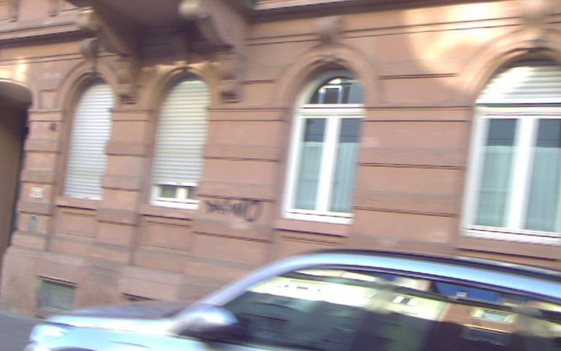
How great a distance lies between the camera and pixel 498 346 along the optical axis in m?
3.94

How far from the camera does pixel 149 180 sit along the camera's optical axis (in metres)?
8.78

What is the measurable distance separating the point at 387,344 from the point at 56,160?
8044mm

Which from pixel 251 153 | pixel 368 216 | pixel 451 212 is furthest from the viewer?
pixel 251 153

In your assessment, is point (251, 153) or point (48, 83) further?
point (48, 83)

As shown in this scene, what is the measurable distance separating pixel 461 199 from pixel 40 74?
715 cm

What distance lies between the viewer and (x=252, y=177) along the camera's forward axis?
769 cm

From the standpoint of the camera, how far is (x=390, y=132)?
6.87 m

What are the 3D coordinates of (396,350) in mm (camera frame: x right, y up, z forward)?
(573, -828, 2934)

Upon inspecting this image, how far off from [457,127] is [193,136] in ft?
12.2

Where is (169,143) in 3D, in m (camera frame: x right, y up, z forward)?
(-1.57, 0.42, 8.82)

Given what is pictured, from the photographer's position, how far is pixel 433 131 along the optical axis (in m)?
6.60

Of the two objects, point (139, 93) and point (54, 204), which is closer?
point (139, 93)

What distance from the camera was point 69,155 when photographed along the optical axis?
9.84m

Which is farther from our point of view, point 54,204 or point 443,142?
point 54,204

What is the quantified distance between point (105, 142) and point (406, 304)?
7.36 m

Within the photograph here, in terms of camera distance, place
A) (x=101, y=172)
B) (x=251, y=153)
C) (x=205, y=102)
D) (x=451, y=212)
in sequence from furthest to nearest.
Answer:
1. (x=101, y=172)
2. (x=205, y=102)
3. (x=251, y=153)
4. (x=451, y=212)

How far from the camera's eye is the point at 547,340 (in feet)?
8.39

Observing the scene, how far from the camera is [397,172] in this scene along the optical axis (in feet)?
22.1

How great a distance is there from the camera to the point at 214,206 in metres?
7.88

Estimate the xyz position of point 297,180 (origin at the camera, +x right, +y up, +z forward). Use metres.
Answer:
(0.22, -0.06, 7.77)

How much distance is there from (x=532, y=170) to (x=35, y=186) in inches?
291

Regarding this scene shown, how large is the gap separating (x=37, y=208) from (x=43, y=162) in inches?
28.1
